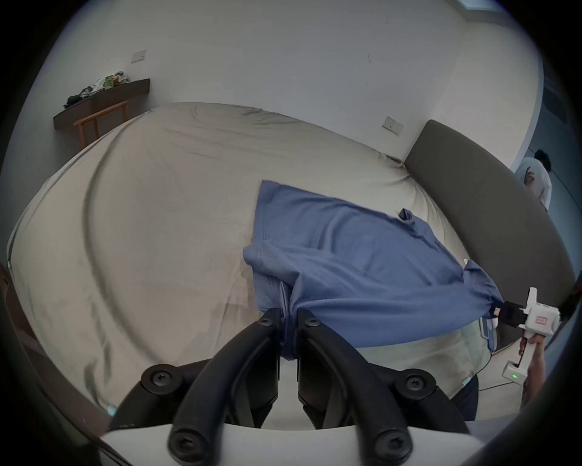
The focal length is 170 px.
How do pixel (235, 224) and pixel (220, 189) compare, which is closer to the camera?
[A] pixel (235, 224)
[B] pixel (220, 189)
[A]

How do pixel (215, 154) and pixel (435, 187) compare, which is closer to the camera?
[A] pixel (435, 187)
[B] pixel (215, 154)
[B]

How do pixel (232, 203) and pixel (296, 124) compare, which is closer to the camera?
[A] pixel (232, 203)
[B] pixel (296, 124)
[A]

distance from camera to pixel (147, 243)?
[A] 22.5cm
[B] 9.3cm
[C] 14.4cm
[A]

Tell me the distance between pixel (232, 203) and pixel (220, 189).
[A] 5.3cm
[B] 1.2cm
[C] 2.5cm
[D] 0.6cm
[A]

